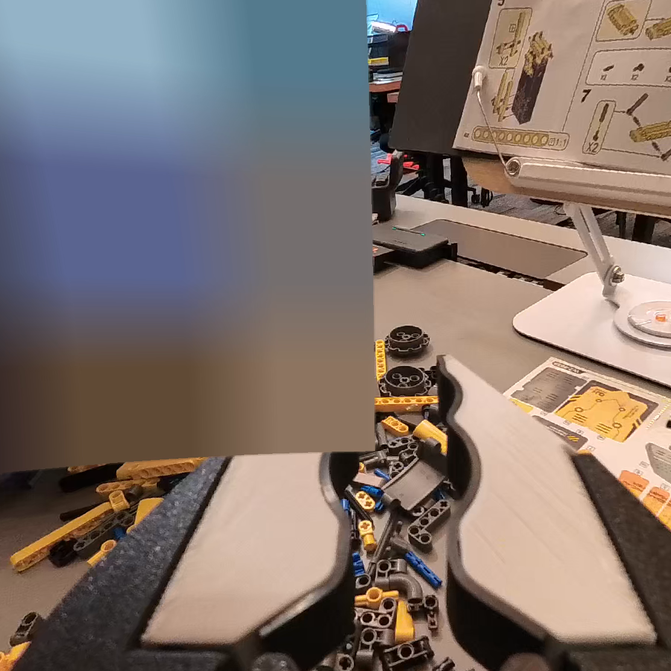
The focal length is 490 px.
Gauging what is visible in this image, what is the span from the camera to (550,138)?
337 millimetres

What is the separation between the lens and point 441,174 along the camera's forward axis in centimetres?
275.0

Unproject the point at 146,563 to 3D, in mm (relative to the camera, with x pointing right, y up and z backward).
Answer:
(-27, -35, -74)

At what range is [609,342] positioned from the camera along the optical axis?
1.244ft

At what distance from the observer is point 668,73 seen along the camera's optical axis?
0.276 metres

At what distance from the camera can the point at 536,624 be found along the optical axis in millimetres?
56

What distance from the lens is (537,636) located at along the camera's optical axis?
2.18 inches

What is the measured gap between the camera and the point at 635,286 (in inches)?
17.97

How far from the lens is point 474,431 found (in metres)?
0.097

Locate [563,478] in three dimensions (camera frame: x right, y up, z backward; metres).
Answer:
(0.043, -0.027, -0.081)

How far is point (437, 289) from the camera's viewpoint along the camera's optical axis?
0.532 metres
